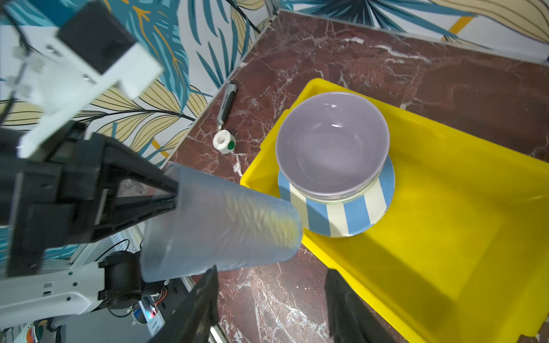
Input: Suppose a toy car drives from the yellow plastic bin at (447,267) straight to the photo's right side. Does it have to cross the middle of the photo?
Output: no
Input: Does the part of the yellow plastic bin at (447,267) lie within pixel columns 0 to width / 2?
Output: no
